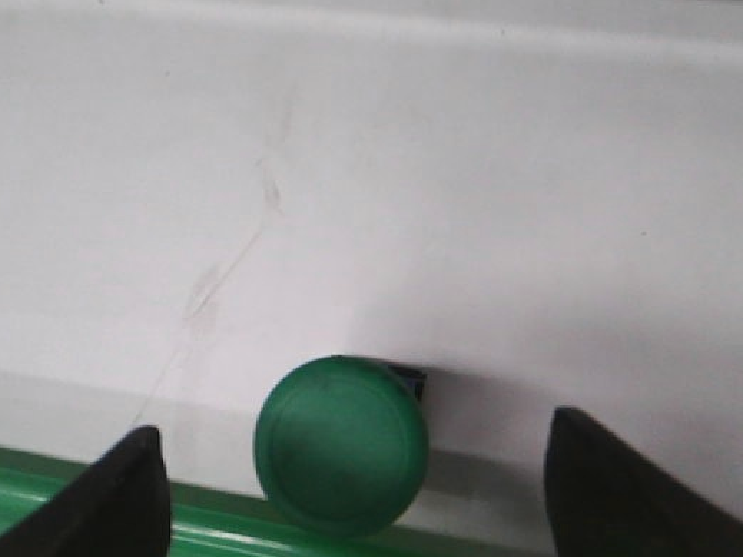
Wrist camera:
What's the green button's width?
3.8 centimeters

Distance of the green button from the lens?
15.6 centimeters

